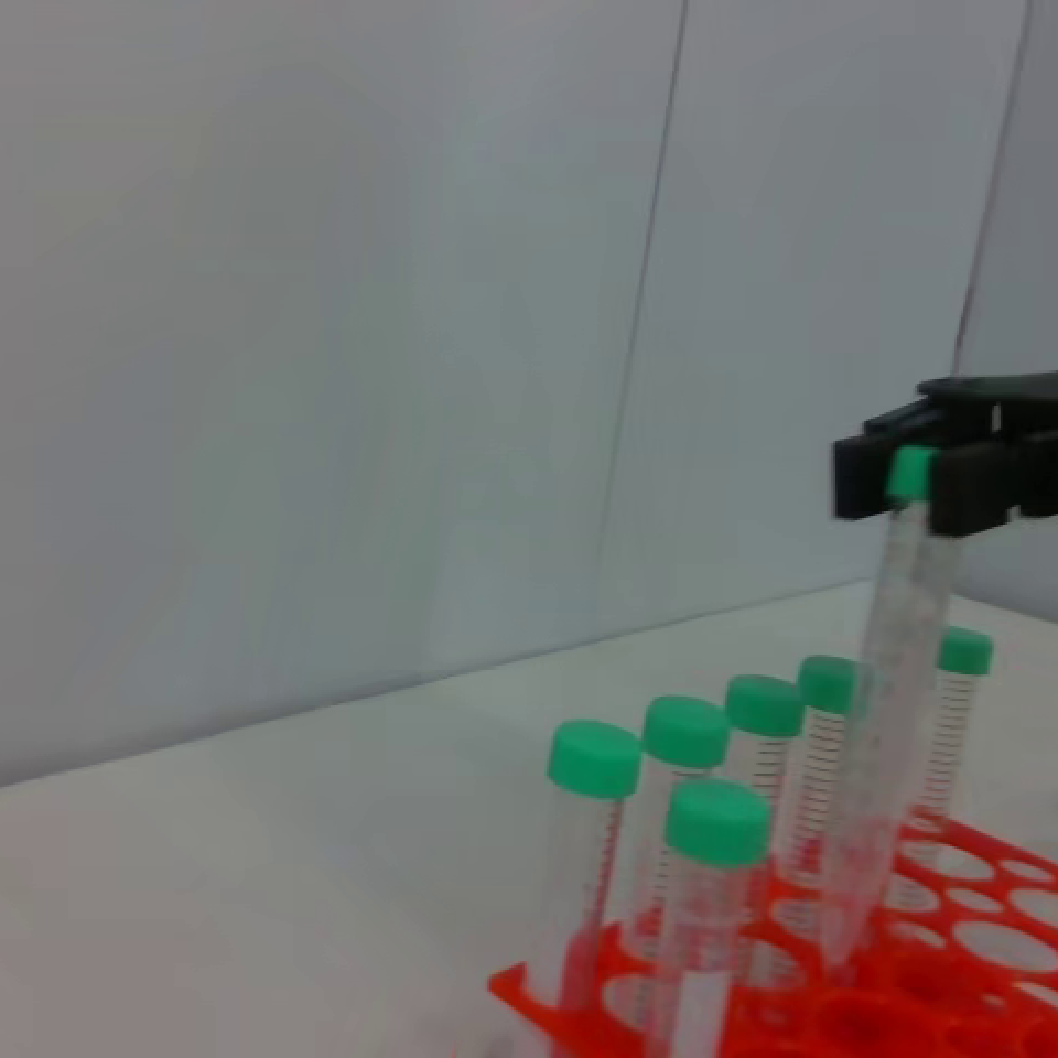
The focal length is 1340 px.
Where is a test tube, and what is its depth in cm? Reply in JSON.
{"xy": [596, 759], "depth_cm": 29.9}
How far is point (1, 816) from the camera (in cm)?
47.9
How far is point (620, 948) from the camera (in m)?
0.34
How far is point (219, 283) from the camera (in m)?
0.51
